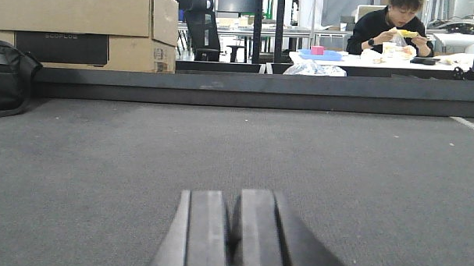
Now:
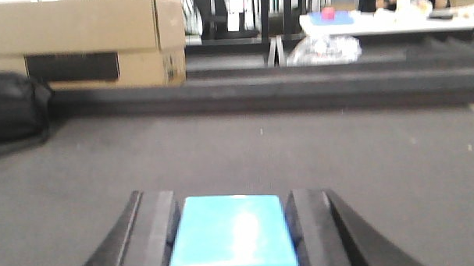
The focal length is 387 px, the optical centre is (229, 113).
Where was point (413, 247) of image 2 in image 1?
[394, 209]
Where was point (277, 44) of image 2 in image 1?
[267, 67]
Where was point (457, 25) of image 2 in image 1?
[439, 68]
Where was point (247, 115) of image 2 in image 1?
[233, 109]
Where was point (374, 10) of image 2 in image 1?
[360, 52]
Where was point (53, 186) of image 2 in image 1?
[26, 144]
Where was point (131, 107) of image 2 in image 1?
[117, 92]
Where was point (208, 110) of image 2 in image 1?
[195, 102]
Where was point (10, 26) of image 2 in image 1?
[5, 1]
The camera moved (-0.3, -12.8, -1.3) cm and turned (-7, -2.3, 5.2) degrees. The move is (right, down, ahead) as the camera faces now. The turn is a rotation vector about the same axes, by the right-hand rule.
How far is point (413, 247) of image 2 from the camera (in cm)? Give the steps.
In image 1: (394, 209)
Lens distortion: small
Corrected for the turn = (394, 209) rotated by (7, 2.3, -5.2) degrees = (415, 146)
Shift in y = 146 - 247 = -101 px
Pixels from centre = 146 - 113 = 33 px
Depth = (focal length · move down - pixels from centre · move ahead) / shift = (387 · (-12.8) - 33 · (-1.3)) / (-101) = (-4953.6 - (-42.9)) / (-101) = -4910.7 / (-101) = 48.6 cm
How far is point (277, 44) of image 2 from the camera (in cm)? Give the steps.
In image 1: (267, 67)
Lens distortion: small
Corrected for the turn = (267, 67) rotated by (7, 2.3, -5.2) degrees = (277, 14)
Shift in y = 14 - 44 = -30 px
Pixels from centre = 14 - 113 = -99 px
Depth = (focal length · move down - pixels from centre · move ahead) / shift = (387 · (-12.8) - (-99) · (-1.3)) / (-30) = (-4953.6 - 128.7) / (-30) = -5082.3 / (-30) = 169.4 cm
